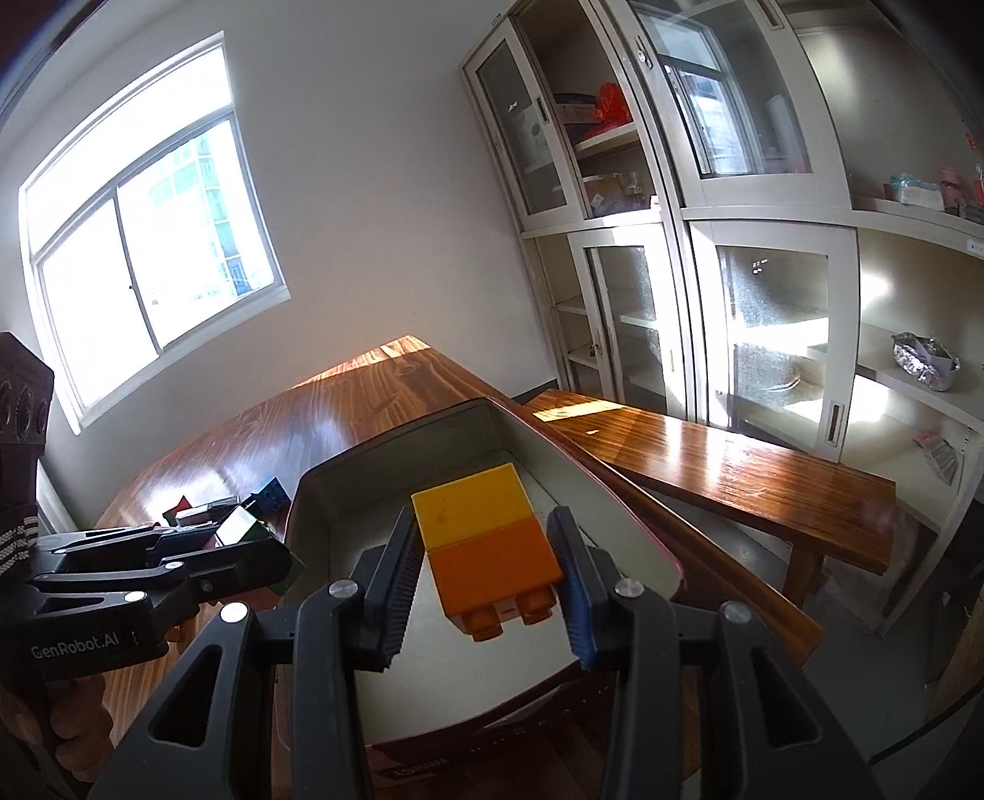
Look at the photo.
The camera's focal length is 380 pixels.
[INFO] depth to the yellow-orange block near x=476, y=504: 10.5 centimetres
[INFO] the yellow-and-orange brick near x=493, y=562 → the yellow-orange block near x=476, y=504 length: 1.8 centimetres
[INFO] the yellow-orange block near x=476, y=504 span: 3.1 centimetres
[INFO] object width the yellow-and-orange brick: 3.1 centimetres
